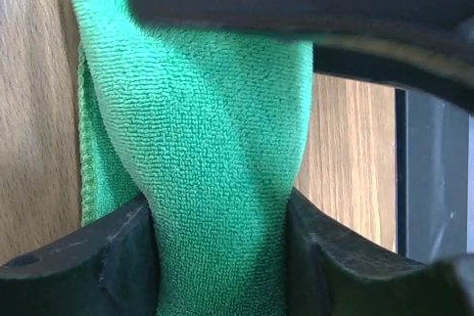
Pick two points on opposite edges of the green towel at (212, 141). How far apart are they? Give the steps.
Actual size ≈ 7.6 cm
Endpoints: (81, 149), (306, 136)
Apparent size = √((306 - 81)² + (149 - 136)²) = 225 px
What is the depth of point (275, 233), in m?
0.11
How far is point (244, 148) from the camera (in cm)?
10.5
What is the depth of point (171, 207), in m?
0.10
